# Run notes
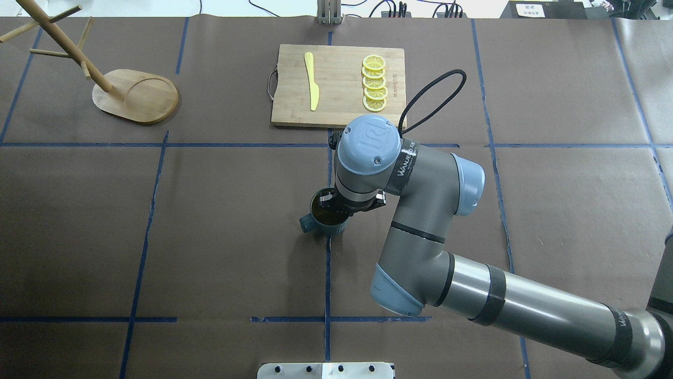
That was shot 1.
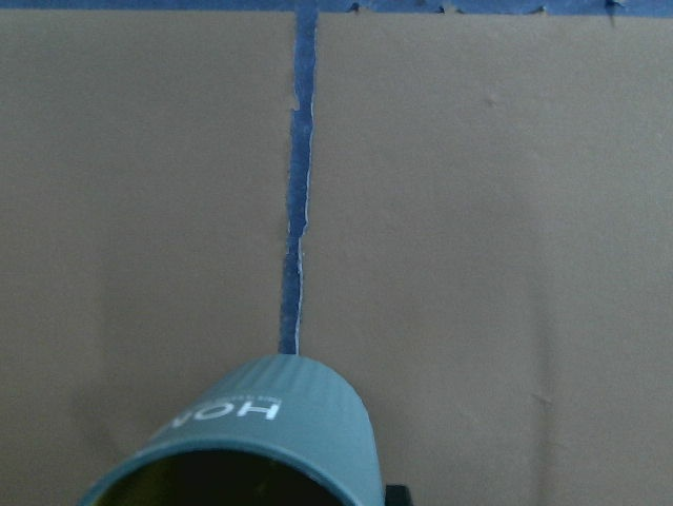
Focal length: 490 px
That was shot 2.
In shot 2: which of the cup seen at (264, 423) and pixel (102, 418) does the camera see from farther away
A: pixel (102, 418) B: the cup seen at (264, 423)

A

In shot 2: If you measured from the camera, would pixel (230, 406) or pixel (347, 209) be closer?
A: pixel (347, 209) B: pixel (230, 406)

B

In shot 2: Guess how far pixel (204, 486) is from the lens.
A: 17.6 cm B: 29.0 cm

A

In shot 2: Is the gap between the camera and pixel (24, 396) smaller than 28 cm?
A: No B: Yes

B

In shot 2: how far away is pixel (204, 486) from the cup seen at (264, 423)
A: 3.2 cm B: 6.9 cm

B

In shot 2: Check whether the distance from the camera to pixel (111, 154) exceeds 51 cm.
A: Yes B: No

B

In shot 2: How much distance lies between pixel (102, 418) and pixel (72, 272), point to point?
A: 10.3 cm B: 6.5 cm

B

